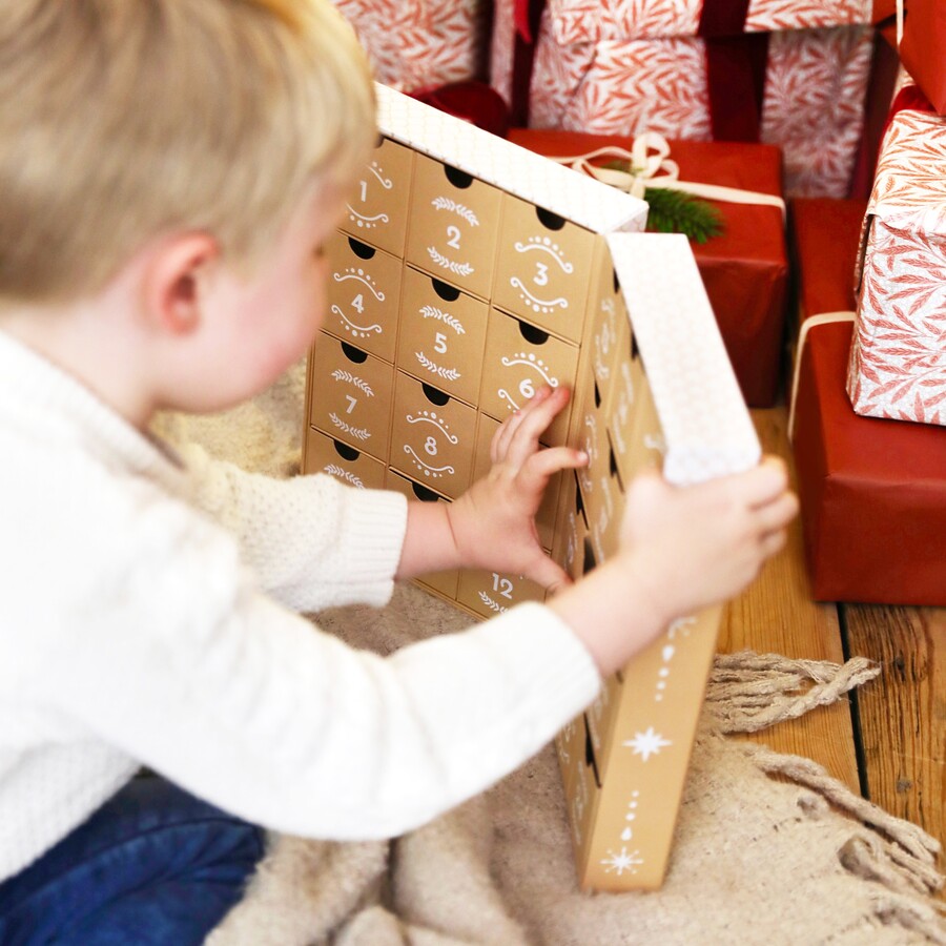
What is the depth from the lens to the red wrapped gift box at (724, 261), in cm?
166.0
